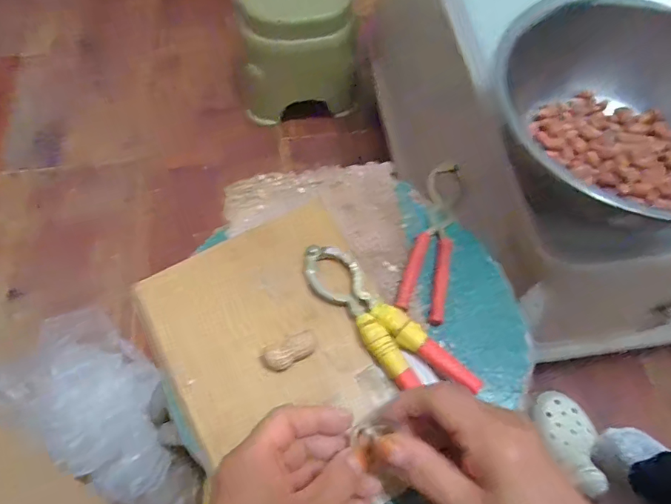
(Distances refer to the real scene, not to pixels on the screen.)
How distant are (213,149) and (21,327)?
0.52 metres

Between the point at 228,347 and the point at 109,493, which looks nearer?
the point at 228,347

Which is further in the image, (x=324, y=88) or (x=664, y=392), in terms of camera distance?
(x=324, y=88)

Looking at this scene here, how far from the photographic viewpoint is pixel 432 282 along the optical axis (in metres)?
0.38

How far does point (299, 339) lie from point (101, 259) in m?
0.69

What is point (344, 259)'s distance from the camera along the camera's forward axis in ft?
1.19

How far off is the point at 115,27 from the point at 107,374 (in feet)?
3.18

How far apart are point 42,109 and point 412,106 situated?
32.70 inches

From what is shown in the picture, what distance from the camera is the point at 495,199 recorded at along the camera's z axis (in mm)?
794

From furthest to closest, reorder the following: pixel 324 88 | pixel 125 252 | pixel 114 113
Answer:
pixel 114 113 > pixel 324 88 > pixel 125 252

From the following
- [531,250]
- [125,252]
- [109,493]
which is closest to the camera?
[109,493]

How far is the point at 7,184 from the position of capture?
0.92 m

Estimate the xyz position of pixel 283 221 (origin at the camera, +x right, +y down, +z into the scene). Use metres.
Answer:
(-0.043, -0.024, 0.380)

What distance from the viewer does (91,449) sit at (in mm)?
566

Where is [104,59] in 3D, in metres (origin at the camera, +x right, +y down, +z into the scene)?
(-0.545, -0.452, 1.118)

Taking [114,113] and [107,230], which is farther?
[114,113]

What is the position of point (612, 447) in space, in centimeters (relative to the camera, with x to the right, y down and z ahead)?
(26.9, 19.0, 43.7)

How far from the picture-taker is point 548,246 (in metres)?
0.74

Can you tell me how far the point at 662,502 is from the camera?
0.40 m

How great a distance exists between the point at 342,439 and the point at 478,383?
105 millimetres

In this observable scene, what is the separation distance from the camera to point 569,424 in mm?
692

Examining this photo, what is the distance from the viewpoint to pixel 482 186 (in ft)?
2.67

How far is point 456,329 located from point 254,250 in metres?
0.17
